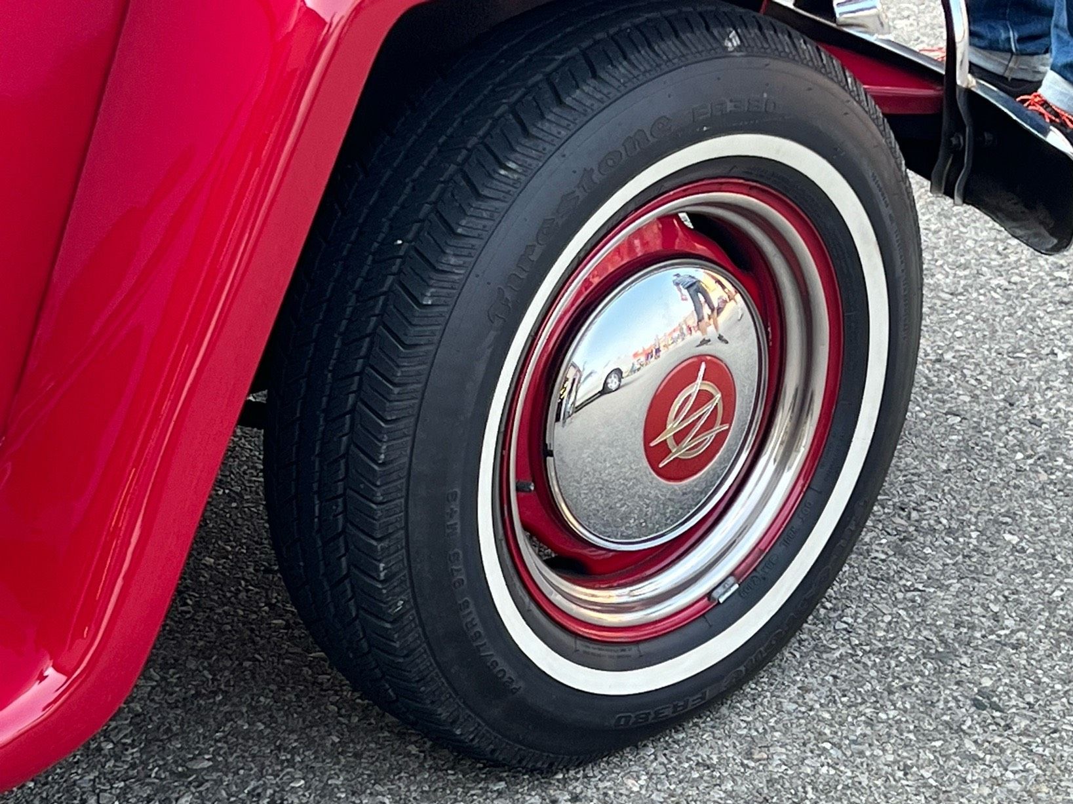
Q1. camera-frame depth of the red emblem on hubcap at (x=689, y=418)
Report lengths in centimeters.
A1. 190.2 cm

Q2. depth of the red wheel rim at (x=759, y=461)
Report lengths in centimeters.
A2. 202.3 cm

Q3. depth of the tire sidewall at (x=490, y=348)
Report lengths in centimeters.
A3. 165.4 cm

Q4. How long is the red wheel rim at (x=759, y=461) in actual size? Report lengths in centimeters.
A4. 42.7 cm

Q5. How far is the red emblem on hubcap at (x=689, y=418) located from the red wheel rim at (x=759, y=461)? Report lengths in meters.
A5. 0.143 m

